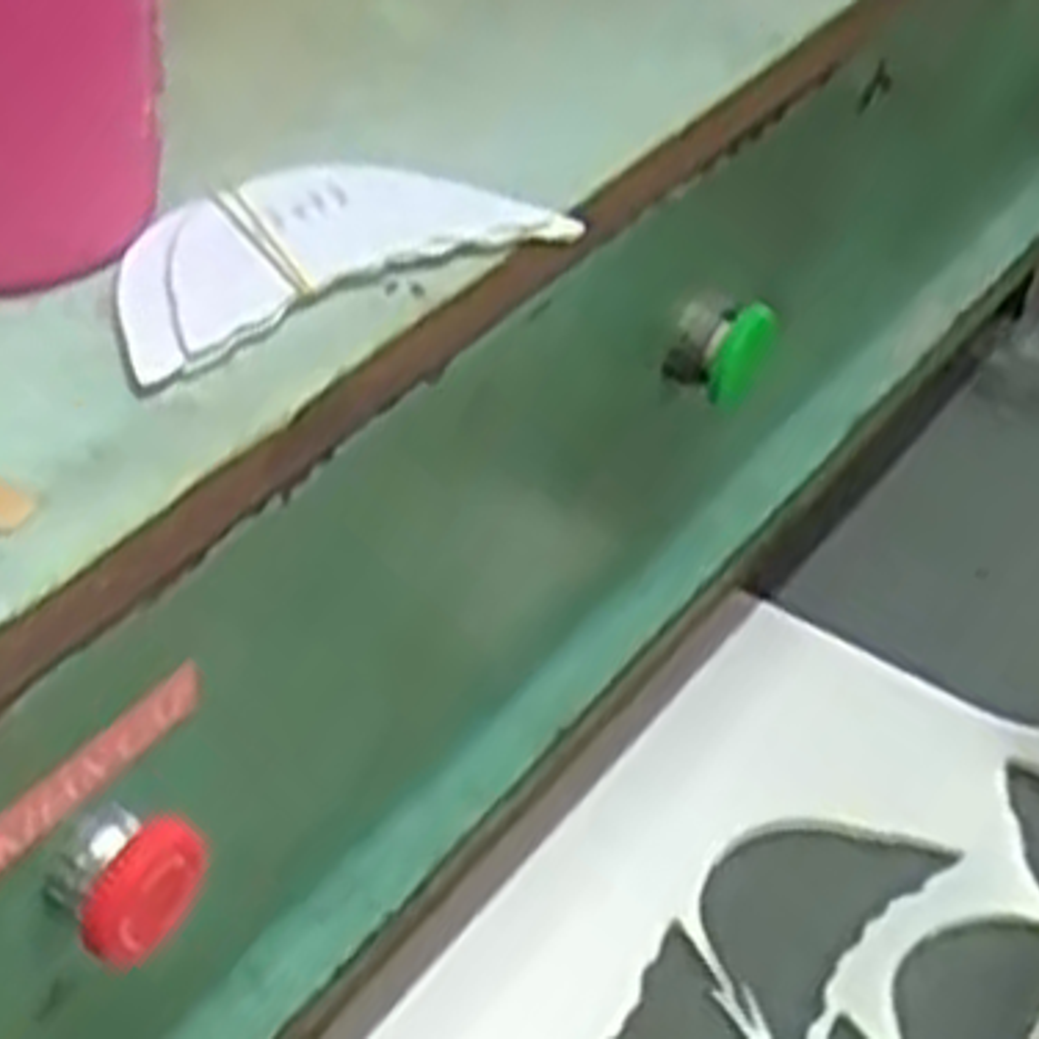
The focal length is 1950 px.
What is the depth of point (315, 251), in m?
0.592
